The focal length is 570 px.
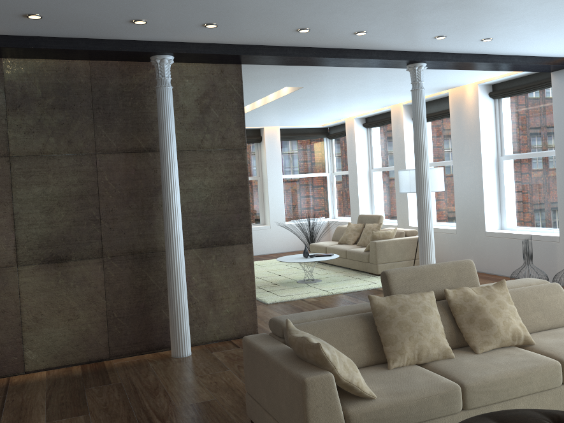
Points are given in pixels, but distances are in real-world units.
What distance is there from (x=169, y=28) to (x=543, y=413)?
3.97 m

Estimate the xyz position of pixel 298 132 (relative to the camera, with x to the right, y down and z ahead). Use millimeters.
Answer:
(408, -1945, 13921)

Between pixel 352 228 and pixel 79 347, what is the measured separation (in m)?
6.51

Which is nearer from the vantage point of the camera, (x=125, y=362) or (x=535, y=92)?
(x=125, y=362)

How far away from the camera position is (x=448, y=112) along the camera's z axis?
389 inches

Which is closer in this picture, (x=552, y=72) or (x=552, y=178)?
(x=552, y=72)

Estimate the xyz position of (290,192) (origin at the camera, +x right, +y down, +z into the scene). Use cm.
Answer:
(20, -48, 1394)

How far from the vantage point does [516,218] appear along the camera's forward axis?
8815 mm

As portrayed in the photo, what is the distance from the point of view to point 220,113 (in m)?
5.88

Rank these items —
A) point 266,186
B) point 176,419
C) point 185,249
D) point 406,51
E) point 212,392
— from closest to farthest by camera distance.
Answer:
1. point 176,419
2. point 212,392
3. point 185,249
4. point 406,51
5. point 266,186

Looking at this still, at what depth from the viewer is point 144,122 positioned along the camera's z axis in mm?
5585

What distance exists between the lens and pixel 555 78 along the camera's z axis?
7.55 m

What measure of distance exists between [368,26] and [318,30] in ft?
1.47

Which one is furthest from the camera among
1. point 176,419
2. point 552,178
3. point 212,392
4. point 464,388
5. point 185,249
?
point 552,178

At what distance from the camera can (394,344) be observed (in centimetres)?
362

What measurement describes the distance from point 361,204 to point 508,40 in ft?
22.3

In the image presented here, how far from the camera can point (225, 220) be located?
5.93 m

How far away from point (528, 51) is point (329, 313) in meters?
4.59

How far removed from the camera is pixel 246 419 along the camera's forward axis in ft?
12.8

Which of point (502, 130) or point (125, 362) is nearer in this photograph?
point (125, 362)

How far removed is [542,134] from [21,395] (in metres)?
7.44

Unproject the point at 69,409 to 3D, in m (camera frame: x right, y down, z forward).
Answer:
(-1.61, 1.49, 4.29)

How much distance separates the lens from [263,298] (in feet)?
26.3
